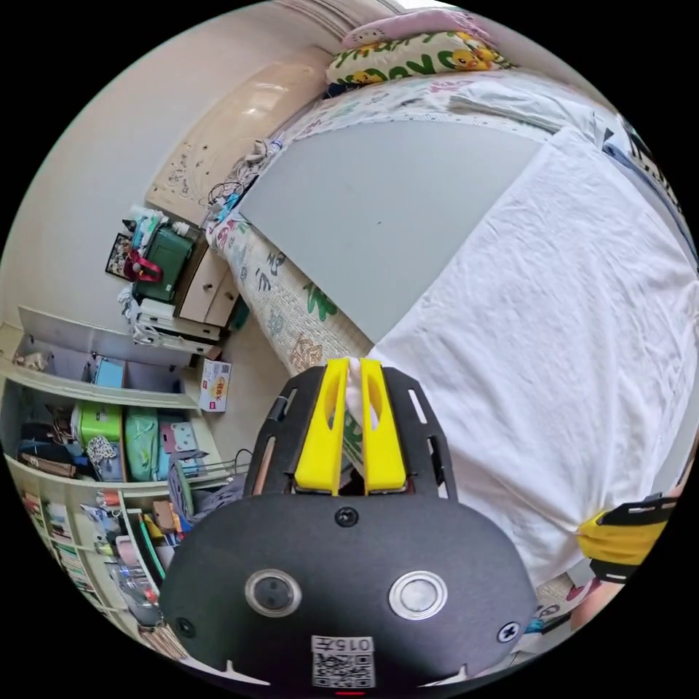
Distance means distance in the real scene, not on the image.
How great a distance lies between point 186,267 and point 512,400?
197.1 cm

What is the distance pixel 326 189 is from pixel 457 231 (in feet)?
1.23

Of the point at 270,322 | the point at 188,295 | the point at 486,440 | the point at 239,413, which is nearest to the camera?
the point at 486,440

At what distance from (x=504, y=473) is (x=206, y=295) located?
1.75m

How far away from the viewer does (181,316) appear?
120.0cm

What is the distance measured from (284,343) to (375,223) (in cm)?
30.3

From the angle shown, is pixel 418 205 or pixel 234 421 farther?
pixel 234 421

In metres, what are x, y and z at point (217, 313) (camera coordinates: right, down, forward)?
(-1.069, -0.345, 1.405)

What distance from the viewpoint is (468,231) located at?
0.22 m

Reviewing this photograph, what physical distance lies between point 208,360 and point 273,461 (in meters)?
1.81

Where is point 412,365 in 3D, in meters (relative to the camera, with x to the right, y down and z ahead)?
(0.072, 0.010, 0.232)

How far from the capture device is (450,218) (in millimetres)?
234

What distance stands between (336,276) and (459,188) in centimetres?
25.5

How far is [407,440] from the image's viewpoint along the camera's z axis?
0.07 m

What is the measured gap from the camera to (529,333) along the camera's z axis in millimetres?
167

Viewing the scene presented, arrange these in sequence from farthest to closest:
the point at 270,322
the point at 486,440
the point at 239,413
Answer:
1. the point at 239,413
2. the point at 270,322
3. the point at 486,440

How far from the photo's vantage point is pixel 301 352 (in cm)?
39.3

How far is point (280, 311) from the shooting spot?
0.45 meters

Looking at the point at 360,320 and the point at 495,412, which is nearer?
the point at 495,412

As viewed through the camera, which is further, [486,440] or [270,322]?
[270,322]

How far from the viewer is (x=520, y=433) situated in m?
0.15

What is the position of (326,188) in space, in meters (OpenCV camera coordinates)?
(-0.063, -0.426, 0.414)

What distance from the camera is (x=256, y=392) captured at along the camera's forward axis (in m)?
1.35
